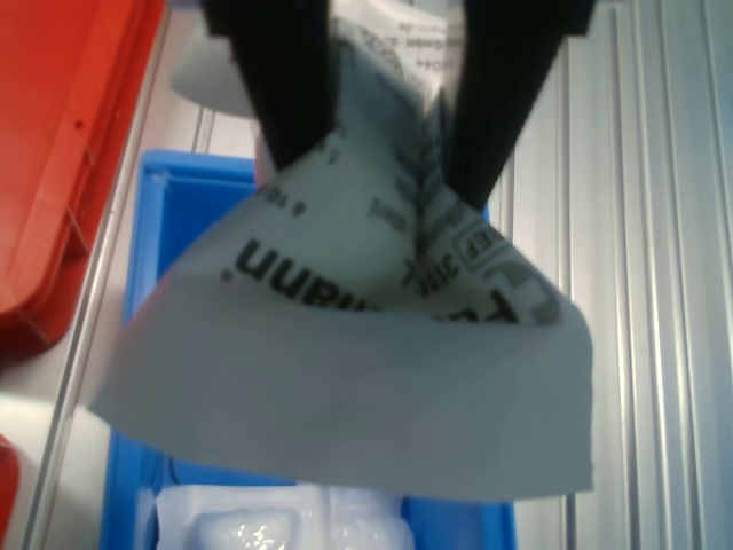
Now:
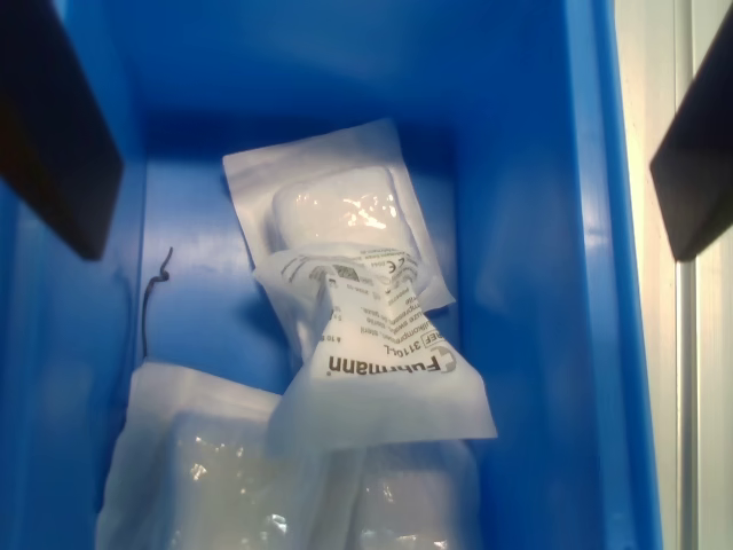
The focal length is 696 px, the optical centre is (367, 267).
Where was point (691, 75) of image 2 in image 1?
[569, 244]
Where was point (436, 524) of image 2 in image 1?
out of view
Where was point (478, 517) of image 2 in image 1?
out of view
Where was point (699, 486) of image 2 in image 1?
out of view
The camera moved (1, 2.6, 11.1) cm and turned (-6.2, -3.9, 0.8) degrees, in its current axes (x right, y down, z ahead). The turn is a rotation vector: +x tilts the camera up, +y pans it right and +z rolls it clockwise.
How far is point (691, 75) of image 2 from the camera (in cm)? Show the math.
Same point in image 1: (569, 244)
Lens distortion: small
With the camera's turn undone = (569, 244) rotated by (6.2, 3.9, -0.8) degrees = (623, 163)
Shift in y = 163 - 75 = 88 px
Pixels from centre = 163 - 267 = -104 px
Depth = (focal length * move down - pixels from centre * move ahead) / shift = (696 * 2.6 - (-104) * 11.1) / 88 = (1809.6 - (-1154.4)) / 88 = 2964 / 88 = 33.7 cm
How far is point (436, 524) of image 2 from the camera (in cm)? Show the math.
Same point in image 1: out of view, so can't triangulate
Depth: about 22.8 cm
